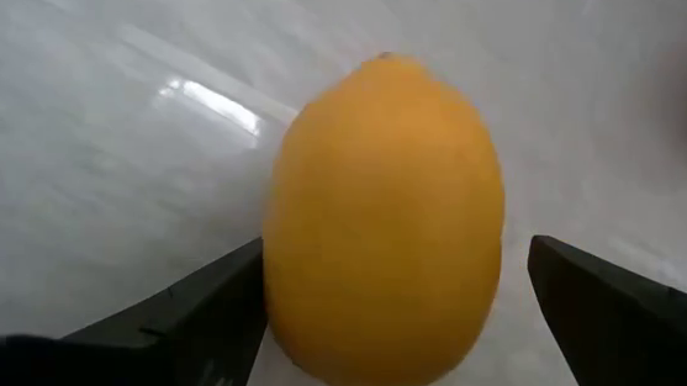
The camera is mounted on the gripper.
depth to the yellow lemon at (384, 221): 8 centimetres
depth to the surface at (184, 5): 12 centimetres
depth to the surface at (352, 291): 8 centimetres
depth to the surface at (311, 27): 12 centimetres
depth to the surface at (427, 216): 8 centimetres
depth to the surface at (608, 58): 14 centimetres
